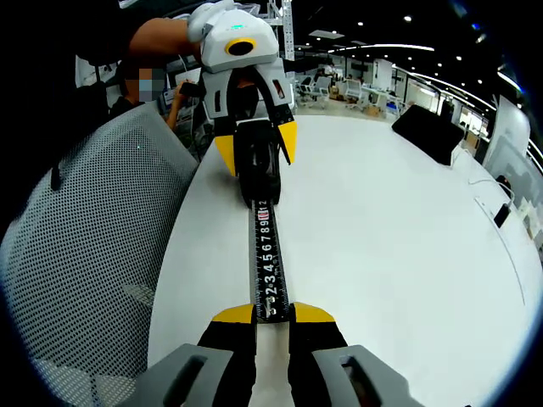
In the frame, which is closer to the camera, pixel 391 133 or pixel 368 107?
pixel 391 133

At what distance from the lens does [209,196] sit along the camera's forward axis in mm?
225

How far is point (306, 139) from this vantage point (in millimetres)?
340

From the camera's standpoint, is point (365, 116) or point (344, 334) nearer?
point (344, 334)

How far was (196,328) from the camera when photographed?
11.1 cm

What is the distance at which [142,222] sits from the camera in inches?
7.15

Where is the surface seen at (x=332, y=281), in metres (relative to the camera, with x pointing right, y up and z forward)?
(0.049, -0.056, 0.137)

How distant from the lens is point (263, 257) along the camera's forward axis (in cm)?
14.8

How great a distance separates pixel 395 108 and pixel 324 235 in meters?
4.960

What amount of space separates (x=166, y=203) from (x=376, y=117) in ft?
13.240

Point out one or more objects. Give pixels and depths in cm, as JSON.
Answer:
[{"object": "blade", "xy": [264, 254], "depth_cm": 14.9}]

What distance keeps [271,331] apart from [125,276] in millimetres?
159

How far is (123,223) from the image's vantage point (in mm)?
154

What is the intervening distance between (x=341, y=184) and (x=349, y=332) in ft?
0.600

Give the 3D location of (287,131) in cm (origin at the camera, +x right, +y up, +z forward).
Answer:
(1.6, 9.1, 18.1)

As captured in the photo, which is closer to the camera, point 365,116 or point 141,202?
point 141,202

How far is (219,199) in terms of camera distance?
218mm

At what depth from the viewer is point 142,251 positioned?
0.169 m
